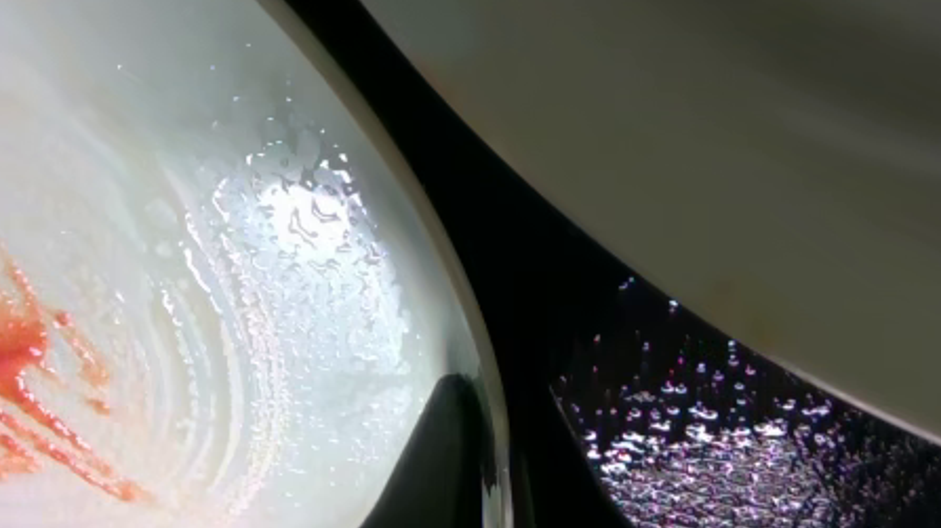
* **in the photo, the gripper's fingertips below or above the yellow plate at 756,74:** below
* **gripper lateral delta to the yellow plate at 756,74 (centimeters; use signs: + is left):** -3.0
